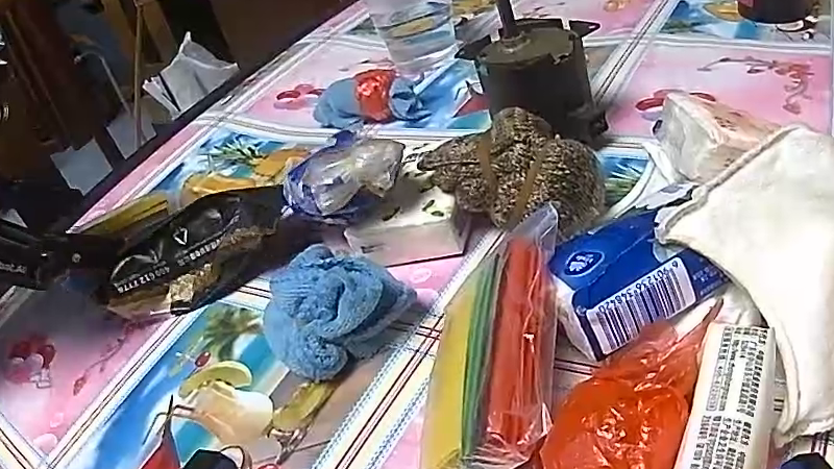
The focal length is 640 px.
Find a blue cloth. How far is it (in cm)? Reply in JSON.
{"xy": [336, 312], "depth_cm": 24.0}
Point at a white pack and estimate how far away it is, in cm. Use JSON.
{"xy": [721, 458], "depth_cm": 13.5}
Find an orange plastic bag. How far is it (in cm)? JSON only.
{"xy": [612, 447], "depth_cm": 15.1}
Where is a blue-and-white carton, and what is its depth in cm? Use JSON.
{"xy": [622, 280], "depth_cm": 19.8}
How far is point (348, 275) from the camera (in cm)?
24.2
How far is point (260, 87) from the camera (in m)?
0.515
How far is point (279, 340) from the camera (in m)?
0.248
